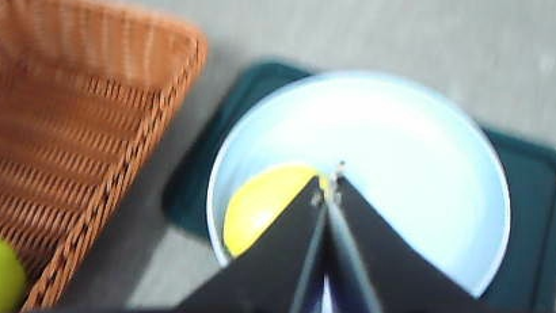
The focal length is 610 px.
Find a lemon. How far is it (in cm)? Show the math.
Location: (266, 194)
Opposite edges: (222, 234), (308, 166)
Size in the image = sqrt((308 - 222)^2 + (234 - 166)^2) = 110 px
Real size ≈ 6.6 cm
Distance from the camera = focal length * real size / size in the image = 610 * 6.6 / 110 = 36.6 cm
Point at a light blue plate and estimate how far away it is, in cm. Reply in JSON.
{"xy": [419, 160], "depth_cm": 44.4}
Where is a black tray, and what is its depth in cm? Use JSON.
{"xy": [540, 174], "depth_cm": 44.1}
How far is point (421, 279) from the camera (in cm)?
8.7
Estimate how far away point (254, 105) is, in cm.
48.6
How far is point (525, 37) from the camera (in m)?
0.538
